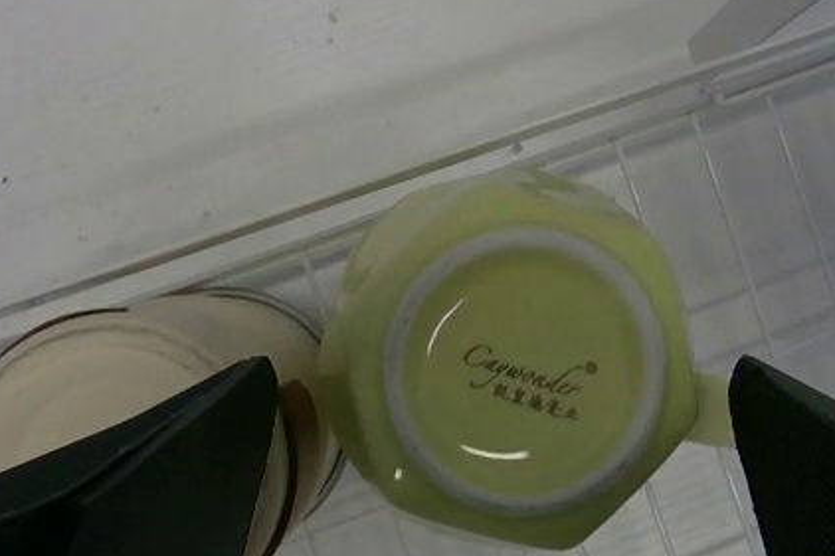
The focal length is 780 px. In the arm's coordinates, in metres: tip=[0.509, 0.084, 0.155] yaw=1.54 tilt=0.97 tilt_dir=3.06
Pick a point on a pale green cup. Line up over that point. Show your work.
Pale green cup: at (509, 384)
Spot straight below the gripper: (497, 363)
Gap right in the picture ~ 0.001 m
Gap up in the picture ~ -0.003 m
Picture right, in the arm's axes = (cos(yaw), sin(yaw)) = (cos(1.54), sin(1.54)) = (0.031, 1.000)
Picture up, in the arm's axes = (-sin(yaw), cos(yaw)) = (-1.000, 0.031)
Move = gap right * picture right + gap up * picture up = 0.001 * (0.031, 1.000) + (-0.003) * (-1.000, 0.031) = (0.003, 0.001) m
New position = tip + move = (0.509, 0.084) + (0.003, 0.001) = (0.512, 0.085) m
Distance to move = sqrt(0.003**2 + 0.001**2) = 0.003 m
Already lined up (within 0.02 m)? 0.003 < 0.02, so yes
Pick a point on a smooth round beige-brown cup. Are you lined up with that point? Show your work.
Smooth round beige-brown cup: at (82, 374)
Spot straight below the gripper: (497, 363)
Gap right in the picture ~ -0.080 m
Gap up in the picture ~ -0.002 m
Picture right, in the arm's axes = (cos(yaw), sin(yaw)) = (cos(1.54), sin(1.54)) = (0.031, 1.000)
Picture up, in the arm's axes = (-sin(yaw), cos(yaw)) = (-1.000, 0.031)
Move = gap right * picture right + gap up * picture up = -0.080 * (0.031, 1.000) + (-0.002) * (-1.000, 0.031) = (0.000, -0.080) m
New position = tip + move = (0.509, 0.084) + (0.000, -0.080) = (0.509, 0.004) m
Distance to move = sqrt(0.000**2 + (-0.080)**2) = 0.080 m
Lined up (within 0.02 m)? 0.080 >= 0.02, so no
